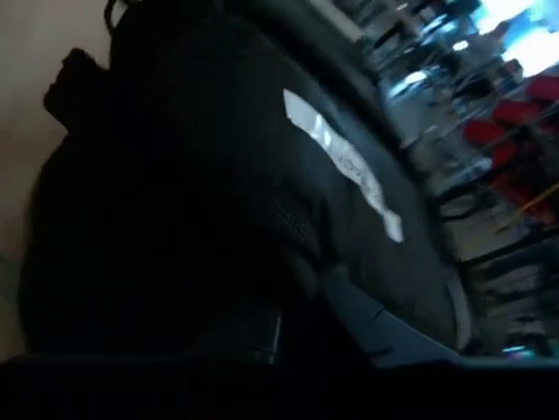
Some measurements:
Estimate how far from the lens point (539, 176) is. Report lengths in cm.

Around 242.8 centimeters

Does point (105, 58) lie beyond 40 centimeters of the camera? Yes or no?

No

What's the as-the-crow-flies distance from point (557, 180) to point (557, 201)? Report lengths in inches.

Around 5.4 inches

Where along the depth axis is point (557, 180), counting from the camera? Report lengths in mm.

Around 2310 millimeters

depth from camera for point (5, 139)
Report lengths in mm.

Around 194 millimeters

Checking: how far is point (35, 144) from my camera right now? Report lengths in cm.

Around 20.5 centimeters

